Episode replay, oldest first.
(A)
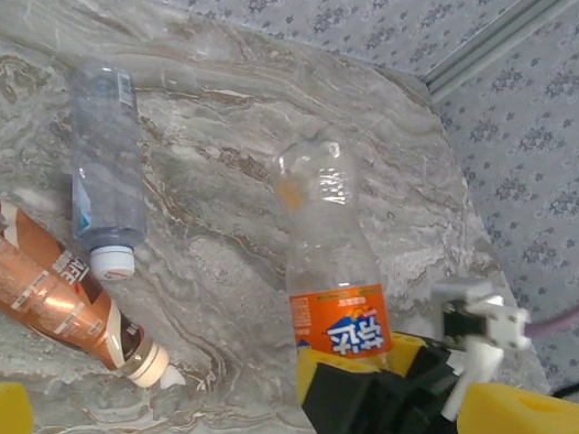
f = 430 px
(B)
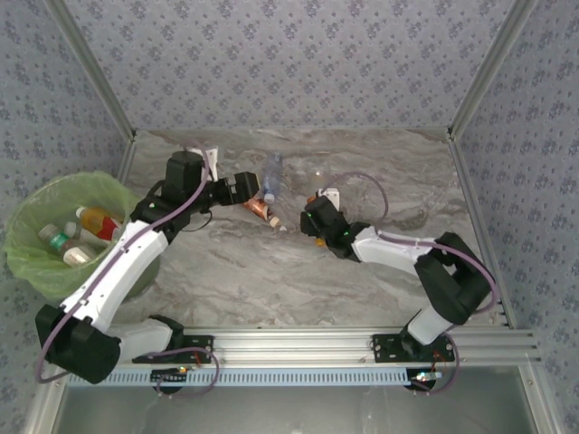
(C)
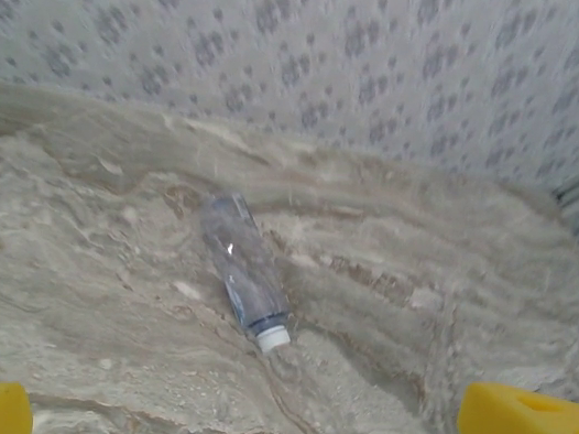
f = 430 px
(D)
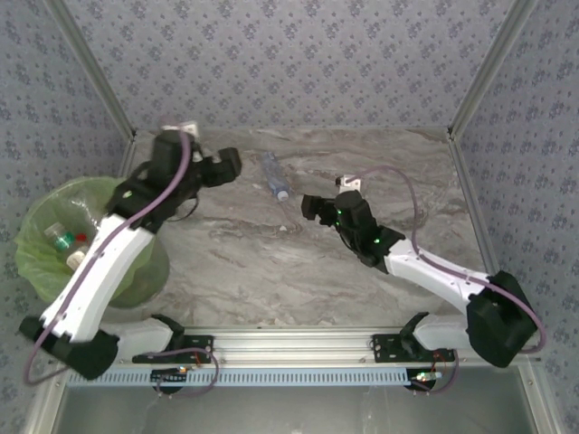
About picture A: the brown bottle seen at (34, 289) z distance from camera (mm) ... 266
